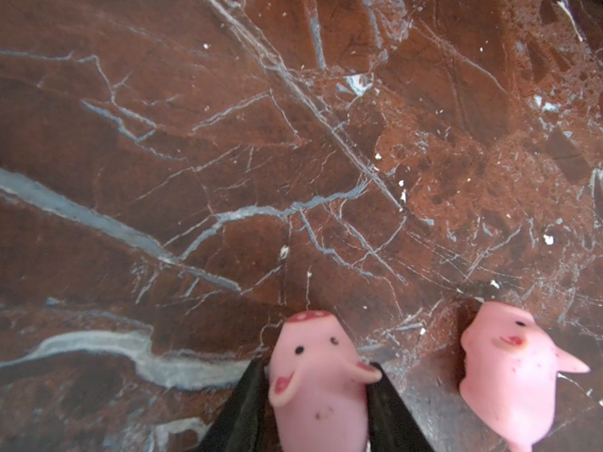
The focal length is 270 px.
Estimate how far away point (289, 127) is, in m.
0.114
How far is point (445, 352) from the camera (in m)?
0.119
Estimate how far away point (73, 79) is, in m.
0.096
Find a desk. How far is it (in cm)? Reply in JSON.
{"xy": [227, 175], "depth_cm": 10.5}
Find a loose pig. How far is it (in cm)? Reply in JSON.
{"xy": [512, 373], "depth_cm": 9.8}
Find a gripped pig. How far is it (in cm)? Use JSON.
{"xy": [318, 394], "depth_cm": 8.0}
